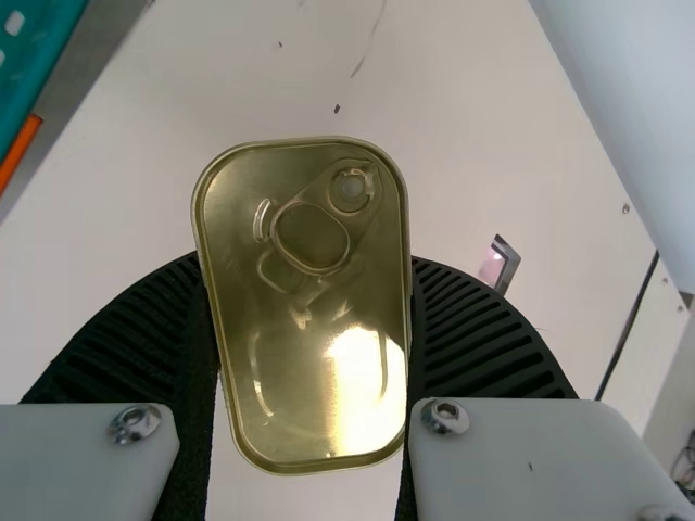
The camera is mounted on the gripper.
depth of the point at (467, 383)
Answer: Maybe 8.1 centimeters.
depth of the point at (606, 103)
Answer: Maybe 54.5 centimeters.
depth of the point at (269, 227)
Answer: Maybe 10.9 centimeters.
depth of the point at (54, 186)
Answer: Maybe 21.9 centimeters.
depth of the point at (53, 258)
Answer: Maybe 22.5 centimeters.
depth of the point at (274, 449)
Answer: Maybe 11.6 centimeters.
